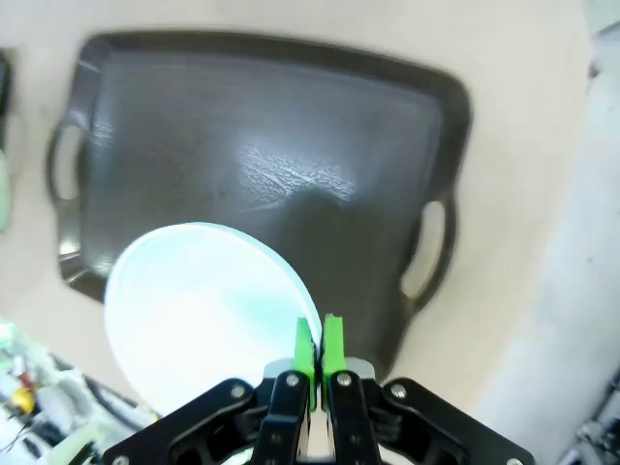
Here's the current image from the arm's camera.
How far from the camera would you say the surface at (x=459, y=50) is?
252 millimeters.
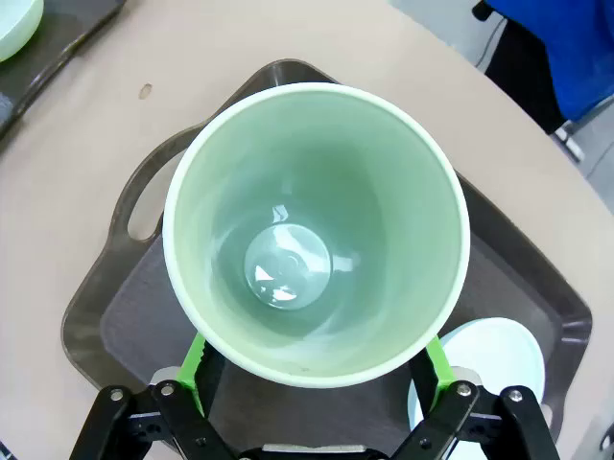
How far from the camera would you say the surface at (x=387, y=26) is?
304 millimeters.
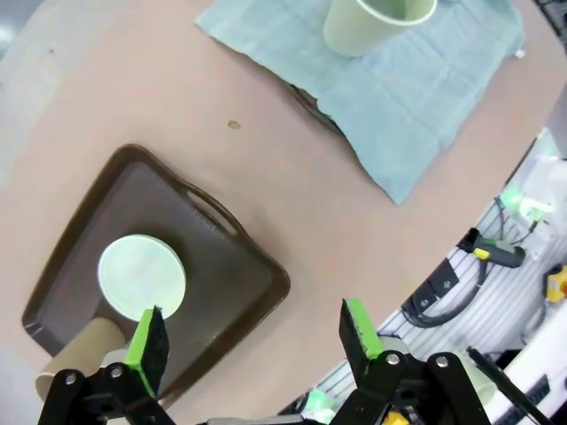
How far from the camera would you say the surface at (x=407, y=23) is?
217 millimeters.
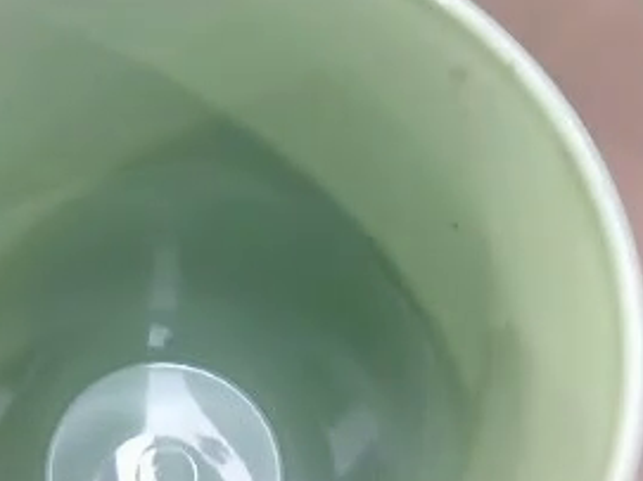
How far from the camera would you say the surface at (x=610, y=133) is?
436 millimeters.
